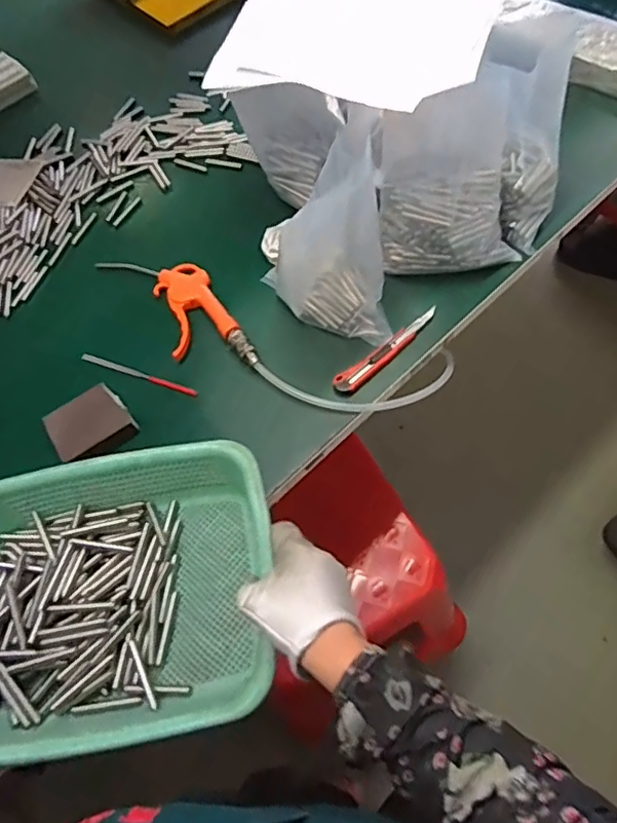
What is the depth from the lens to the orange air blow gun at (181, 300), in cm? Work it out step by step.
Edges: (95, 266), (254, 354)
True span across the line of sight ≈ 22.5 cm
Span in the image = √((254 − 95)² + (354 − 266)²) = 182 px
Focal length ≈ 580 px
Depth = focal length × true span ÷ span in the image = 580 × 22.5 ÷ 182 = 71.7 cm
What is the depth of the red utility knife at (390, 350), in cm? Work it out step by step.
Edges: (332, 387), (435, 314)
True span across the line of sight ≈ 14.5 cm
Span in the image = √((435 − 332)² + (387 − 314)²) = 126 px
Depth = focal length × true span ÷ span in the image = 580 × 14.5 ÷ 126 = 66.7 cm
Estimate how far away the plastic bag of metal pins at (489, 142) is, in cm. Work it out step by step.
Edges: (499, 20), (466, 271)
True span across the line of sight ≈ 27.9 cm
Span in the image = √((499 − 466)² + (271 − 20)²) = 253 px
Depth = focal length × true span ÷ span in the image = 580 × 27.9 ÷ 253 = 64.0 cm
